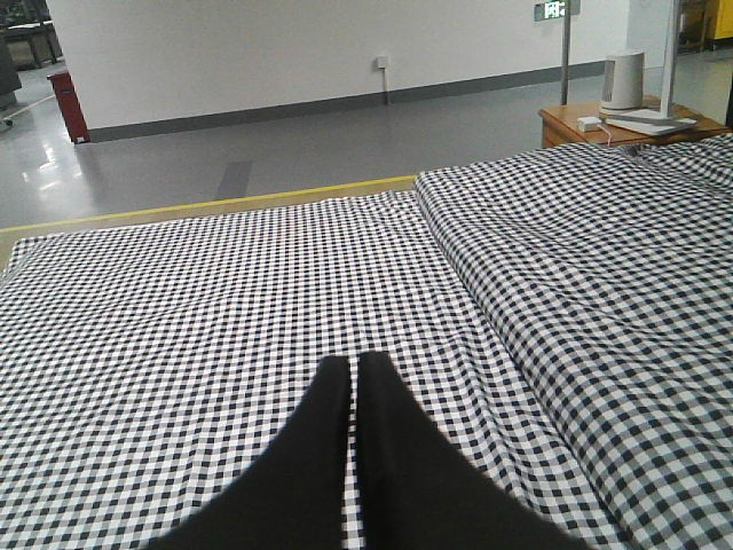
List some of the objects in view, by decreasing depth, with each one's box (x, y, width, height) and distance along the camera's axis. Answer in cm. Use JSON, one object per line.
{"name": "white cylindrical container", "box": [601, 50, 44, 60], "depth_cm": 182.3}
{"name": "metal pole", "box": [660, 0, 21, 119], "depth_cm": 159.3}
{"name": "black and white checkered cloth", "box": [0, 192, 625, 357], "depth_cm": 89.5}
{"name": "black and white checkered cloth", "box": [416, 135, 317, 414], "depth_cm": 84.7}

